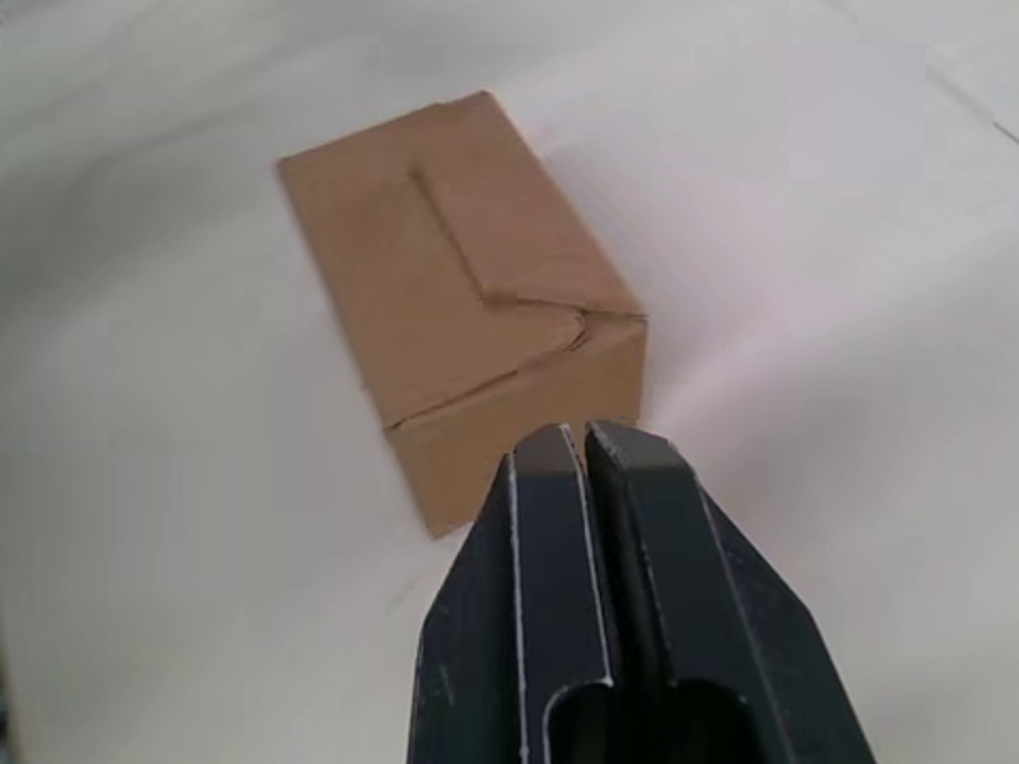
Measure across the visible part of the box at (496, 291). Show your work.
Physical size ≈ 6.8 cm
Opposite edges: (354, 350), (600, 249)
Size in the image = √((600 − 354)² + (350 − 249)²) = 266 px
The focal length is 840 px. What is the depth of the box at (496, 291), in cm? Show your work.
Distance = focal length × physical size ÷ size in the image = 840 × 6.8 ÷ 266 = 21.5 cm
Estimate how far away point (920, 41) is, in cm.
34.7
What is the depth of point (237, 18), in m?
0.39
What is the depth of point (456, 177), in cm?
23.7
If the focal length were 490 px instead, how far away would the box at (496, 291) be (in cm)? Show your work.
Distance = focal length × physical size ÷ size in the image = 490 × 6.8 ÷ 266 = 12.5 cm
